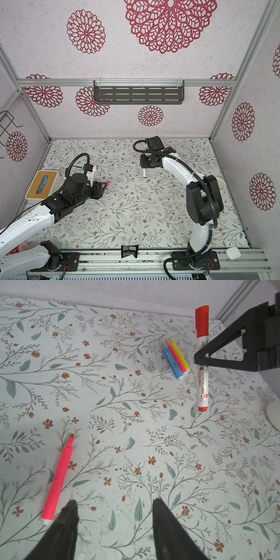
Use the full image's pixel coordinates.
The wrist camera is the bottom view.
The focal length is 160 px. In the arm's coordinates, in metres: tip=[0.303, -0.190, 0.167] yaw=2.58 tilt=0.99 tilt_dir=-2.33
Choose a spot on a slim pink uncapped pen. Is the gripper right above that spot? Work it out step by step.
Slim pink uncapped pen: pixel (59, 478)
Spot straight below the gripper: (85, 509)
Gap right in the picture ≈ -0.041 m
Gap up in the picture ≈ 0.038 m
Picture right, in the arm's axes = (cos(yaw), sin(yaw)) = (cos(2.58), sin(2.58)) = (-0.846, 0.533)
Picture up, in the arm's axes = (-sin(yaw), cos(yaw)) = (-0.533, -0.846)
Move = gap right × picture right + gap up × picture up = -0.041 × (-0.846, 0.533) + 0.038 × (-0.533, -0.846) = (0.014, -0.054) m
New position = tip + move = (0.303, -0.190) + (0.014, -0.054) = (0.317, -0.244) m
Length of the move = √(0.014² + (-0.054)²) = 0.056 m
Lined up (within 0.02 m)? 0.056 ≥ 0.02, so no
